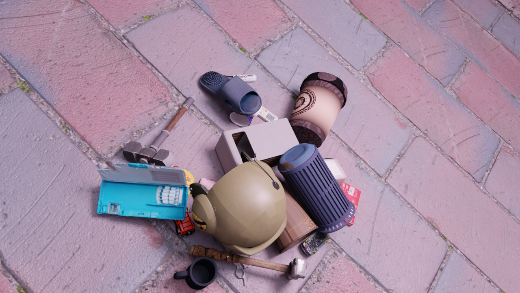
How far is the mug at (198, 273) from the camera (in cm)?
95.9
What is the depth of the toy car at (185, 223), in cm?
102.8
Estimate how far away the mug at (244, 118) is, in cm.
122.8
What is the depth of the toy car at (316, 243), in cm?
113.6
